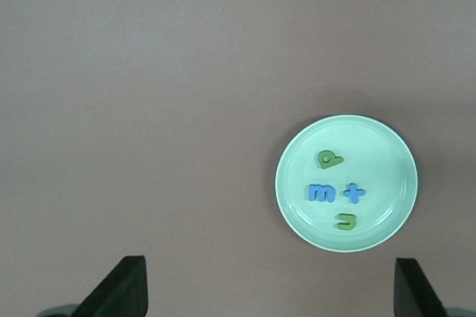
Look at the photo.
distance from camera to the green plate?
=> I'd estimate 61.3 centimeters.
check: width of the green plate < 30 centimeters?
=> Yep
